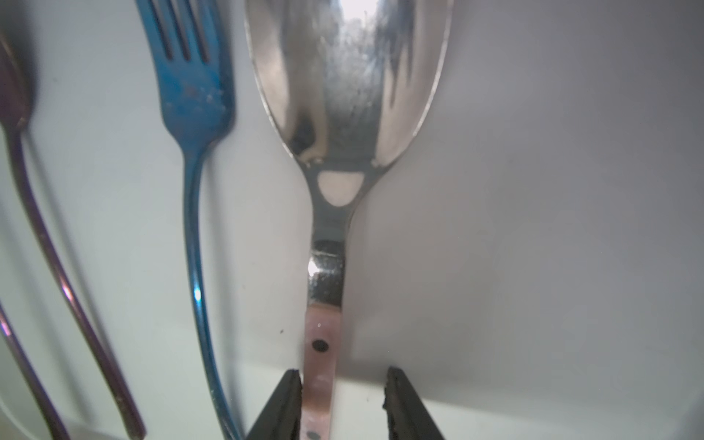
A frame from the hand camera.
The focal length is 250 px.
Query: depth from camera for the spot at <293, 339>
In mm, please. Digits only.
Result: 94
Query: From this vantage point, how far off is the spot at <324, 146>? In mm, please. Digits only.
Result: 64
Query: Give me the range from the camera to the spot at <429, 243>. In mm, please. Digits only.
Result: 73
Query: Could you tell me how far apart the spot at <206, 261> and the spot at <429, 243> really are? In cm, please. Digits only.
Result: 7.6
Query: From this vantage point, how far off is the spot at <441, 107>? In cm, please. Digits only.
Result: 6.2
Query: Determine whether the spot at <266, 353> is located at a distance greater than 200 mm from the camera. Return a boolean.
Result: False
